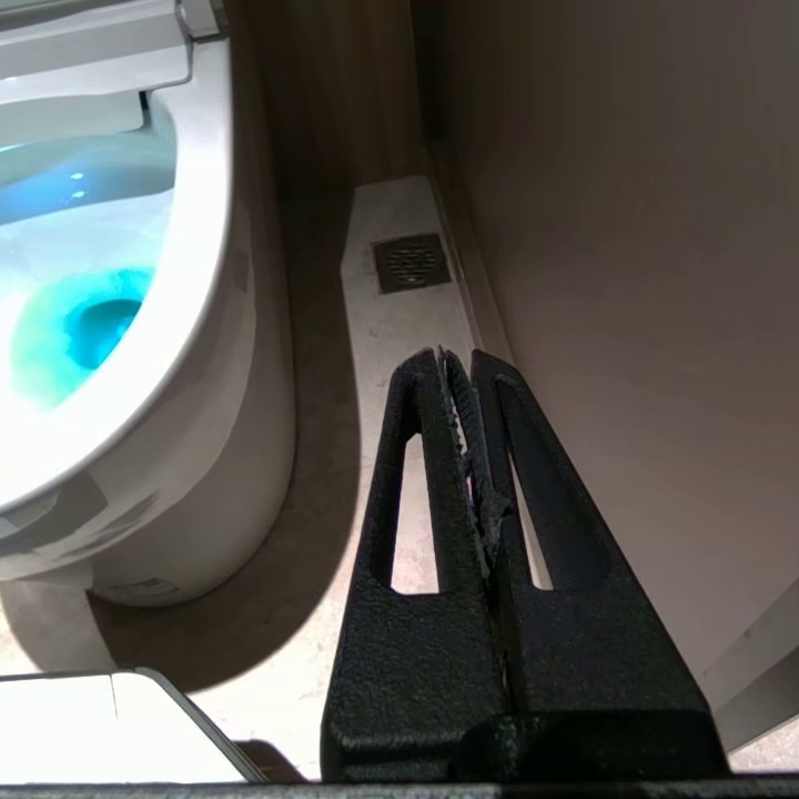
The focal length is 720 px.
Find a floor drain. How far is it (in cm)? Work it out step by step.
Pixel: (412, 267)
Endpoints: (377, 268), (444, 256)
Size in the image = √((444 − 377)² + (268 − 256)²) = 68 px
Actual size ≈ 10.0 cm
Depth = focal length × actual size / size in the image = 720 × 10.0 / 68 = 105.9 cm
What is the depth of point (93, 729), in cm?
46.0
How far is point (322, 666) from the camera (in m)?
0.719
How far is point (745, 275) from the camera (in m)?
0.241
